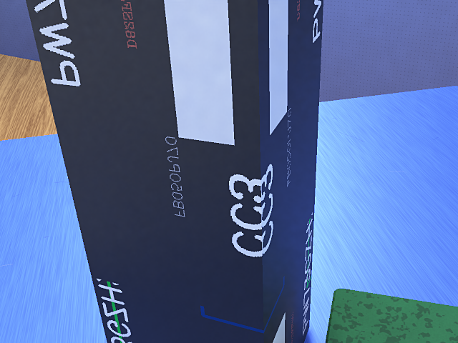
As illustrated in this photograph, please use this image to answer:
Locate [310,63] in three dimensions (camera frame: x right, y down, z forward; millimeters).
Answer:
(28, -37, 178)

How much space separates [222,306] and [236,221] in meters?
0.037

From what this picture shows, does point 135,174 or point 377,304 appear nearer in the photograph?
point 135,174

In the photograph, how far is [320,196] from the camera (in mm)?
367

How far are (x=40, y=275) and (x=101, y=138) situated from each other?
0.595 feet

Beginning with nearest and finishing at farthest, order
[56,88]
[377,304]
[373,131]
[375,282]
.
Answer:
[56,88]
[377,304]
[375,282]
[373,131]

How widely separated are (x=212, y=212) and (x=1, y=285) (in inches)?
7.92

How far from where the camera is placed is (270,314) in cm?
18.0

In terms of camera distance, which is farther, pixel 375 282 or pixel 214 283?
pixel 375 282

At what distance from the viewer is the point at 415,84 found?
2.188 meters

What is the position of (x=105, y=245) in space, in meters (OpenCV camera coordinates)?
(-0.043, 0.026, 0.183)

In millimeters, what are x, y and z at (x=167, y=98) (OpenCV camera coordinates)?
(-17, -20, 142)

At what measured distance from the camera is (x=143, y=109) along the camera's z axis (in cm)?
14.7

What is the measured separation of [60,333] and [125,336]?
0.264 ft

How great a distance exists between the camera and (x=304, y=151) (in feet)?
0.624

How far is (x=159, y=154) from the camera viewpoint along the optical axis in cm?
15.3

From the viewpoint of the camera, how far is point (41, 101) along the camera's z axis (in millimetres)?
2816

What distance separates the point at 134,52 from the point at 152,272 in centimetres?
7.9

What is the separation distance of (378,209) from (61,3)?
266mm

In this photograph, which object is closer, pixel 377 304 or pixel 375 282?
pixel 377 304

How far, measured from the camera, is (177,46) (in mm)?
133

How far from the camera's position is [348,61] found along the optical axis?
229.8cm

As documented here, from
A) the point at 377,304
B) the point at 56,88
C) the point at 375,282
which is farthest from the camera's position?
the point at 375,282
